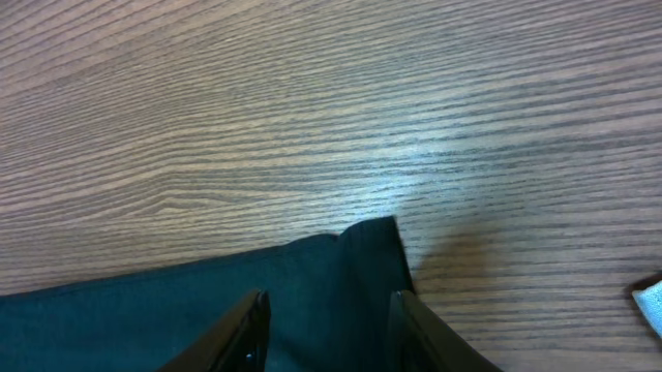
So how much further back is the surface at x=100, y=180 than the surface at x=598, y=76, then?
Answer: About 0.065 meters
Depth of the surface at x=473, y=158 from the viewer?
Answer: About 0.144 meters
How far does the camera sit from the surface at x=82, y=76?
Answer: About 0.213 meters
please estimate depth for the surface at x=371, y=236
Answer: About 0.150 meters
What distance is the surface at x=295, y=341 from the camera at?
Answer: About 0.155 meters
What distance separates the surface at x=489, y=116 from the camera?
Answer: About 0.143 meters
